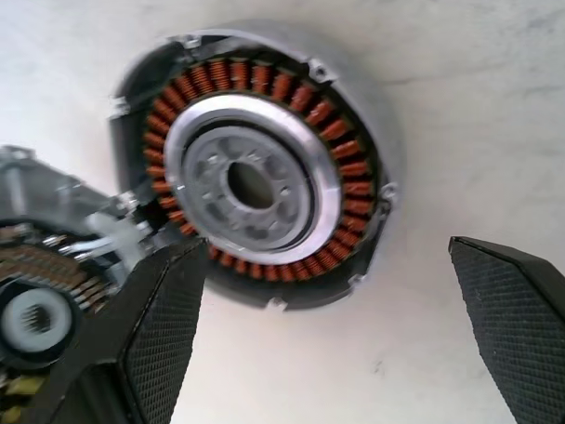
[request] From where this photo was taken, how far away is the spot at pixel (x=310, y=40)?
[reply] About 0.091m.
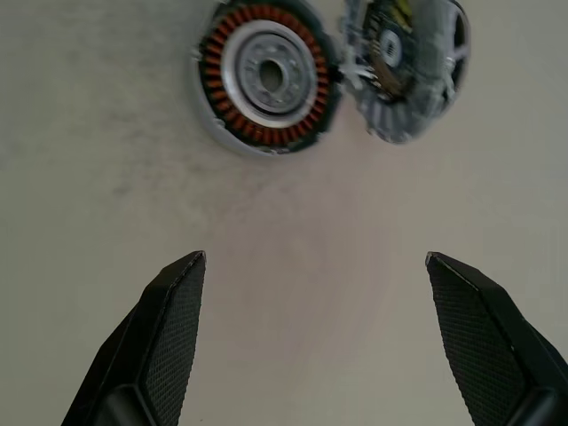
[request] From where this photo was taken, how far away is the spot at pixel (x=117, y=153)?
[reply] About 0.172m.
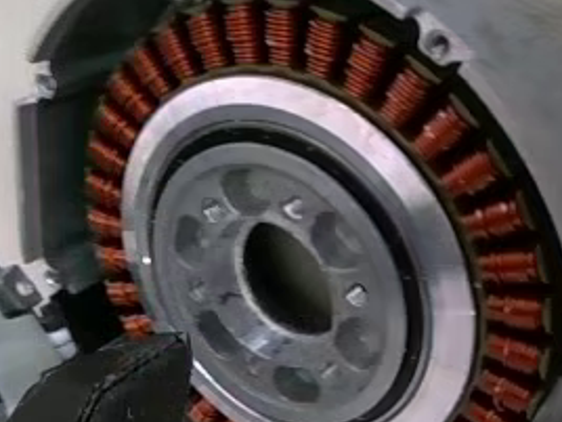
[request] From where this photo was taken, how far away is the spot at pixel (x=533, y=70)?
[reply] About 0.090m.
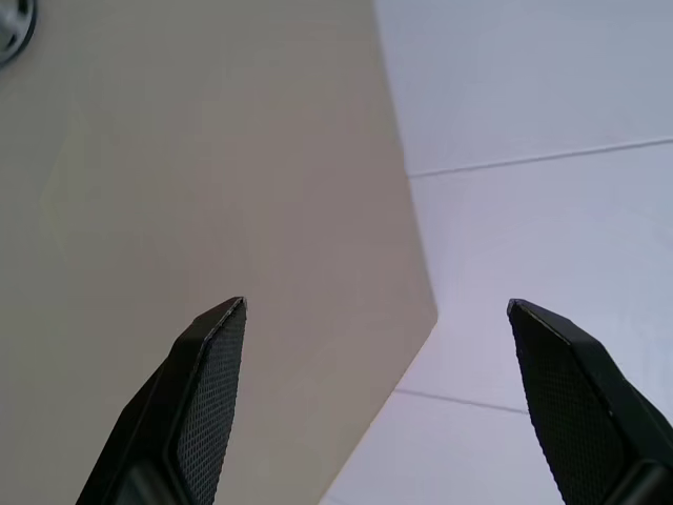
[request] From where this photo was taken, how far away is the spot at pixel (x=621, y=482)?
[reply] About 0.063m.
